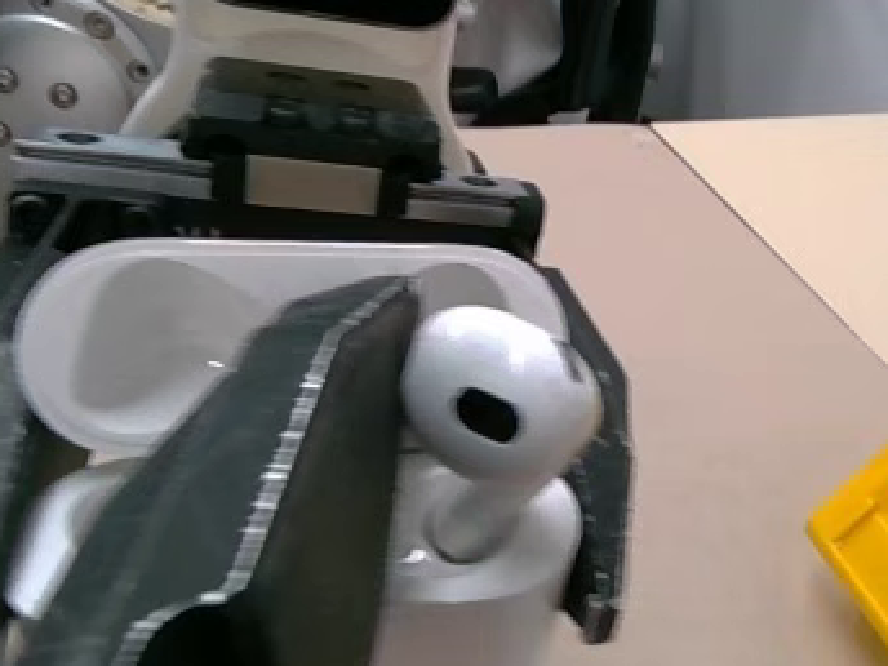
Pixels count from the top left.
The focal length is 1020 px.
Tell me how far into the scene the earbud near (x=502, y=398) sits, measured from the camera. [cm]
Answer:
9 centimeters
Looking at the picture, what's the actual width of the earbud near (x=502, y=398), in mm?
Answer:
17 millimeters
